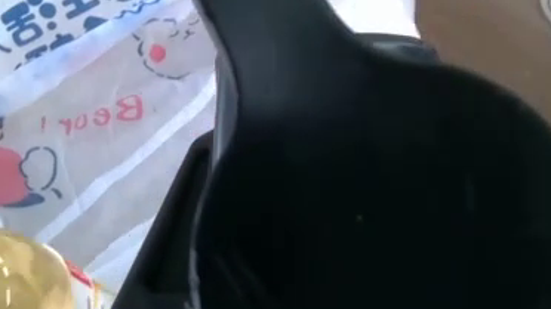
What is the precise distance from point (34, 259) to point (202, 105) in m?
0.18

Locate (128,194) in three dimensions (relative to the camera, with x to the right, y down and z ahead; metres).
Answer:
(-0.082, 0.022, 0.265)

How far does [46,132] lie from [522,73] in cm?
29.2

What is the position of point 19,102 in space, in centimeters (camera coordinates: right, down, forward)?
(-14.8, -3.0, 27.4)

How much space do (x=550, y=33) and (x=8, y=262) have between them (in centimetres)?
33.9

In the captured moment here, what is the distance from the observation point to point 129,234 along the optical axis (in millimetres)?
251

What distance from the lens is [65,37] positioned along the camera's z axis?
0.28 meters

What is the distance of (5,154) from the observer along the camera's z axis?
26.9cm

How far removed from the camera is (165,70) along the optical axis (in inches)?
11.97

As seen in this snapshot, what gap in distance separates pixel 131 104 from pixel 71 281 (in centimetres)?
17.8

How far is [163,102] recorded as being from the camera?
0.970 feet

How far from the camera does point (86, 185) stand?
0.27 m

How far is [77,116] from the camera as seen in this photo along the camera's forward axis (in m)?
0.28

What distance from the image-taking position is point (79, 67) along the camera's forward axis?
0.923 feet

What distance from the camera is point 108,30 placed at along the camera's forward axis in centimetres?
27.9

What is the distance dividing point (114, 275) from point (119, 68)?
12.6cm

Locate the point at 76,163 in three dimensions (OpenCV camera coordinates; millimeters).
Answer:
(-114, 5, 272)

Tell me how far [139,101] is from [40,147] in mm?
63
